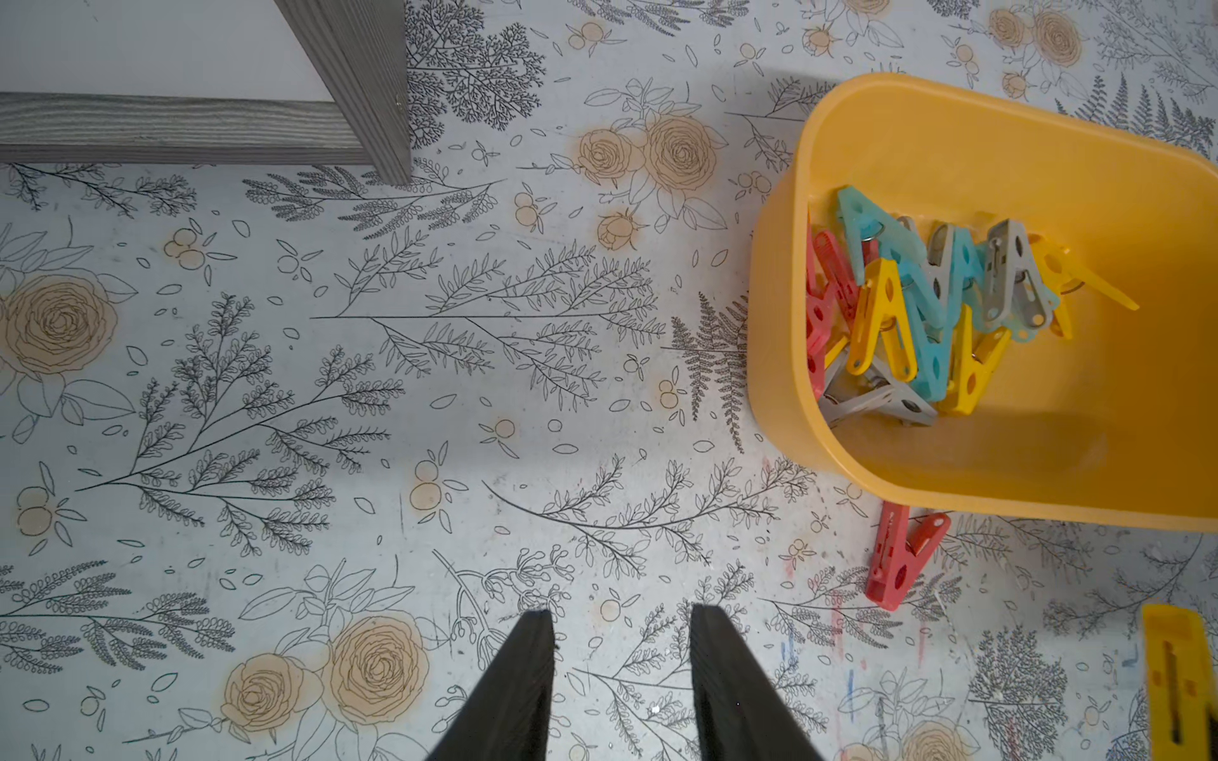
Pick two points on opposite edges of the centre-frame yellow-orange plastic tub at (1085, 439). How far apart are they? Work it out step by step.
Physical size ≈ 16.1 cm
Opposite edges: (974, 511), (1009, 101)
Size in pixels = √((1009 - 974)² + (511 - 101)²) = 411 px
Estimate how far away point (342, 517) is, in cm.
17.8
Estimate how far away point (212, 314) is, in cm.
18.0
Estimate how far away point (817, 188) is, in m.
0.226
